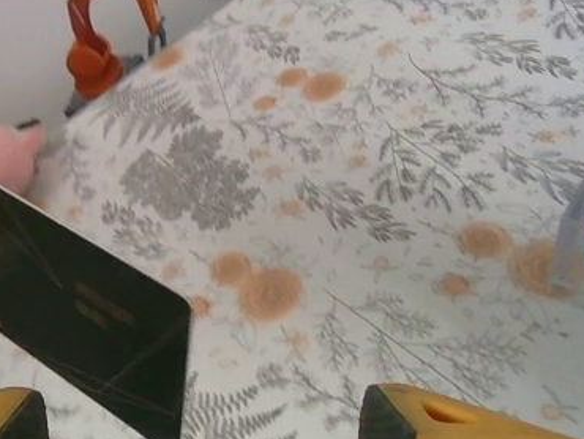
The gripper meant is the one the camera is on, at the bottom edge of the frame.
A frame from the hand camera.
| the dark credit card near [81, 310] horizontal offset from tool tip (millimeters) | left 25 |
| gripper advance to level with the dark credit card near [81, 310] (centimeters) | 3 |
